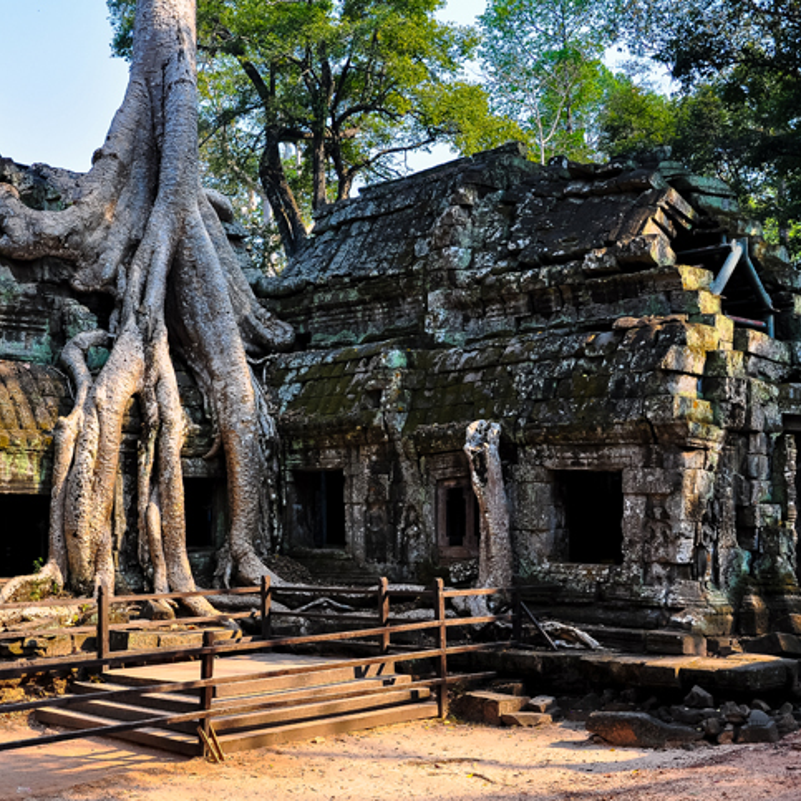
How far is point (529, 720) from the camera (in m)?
8.492
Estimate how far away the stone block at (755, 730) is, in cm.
763.1
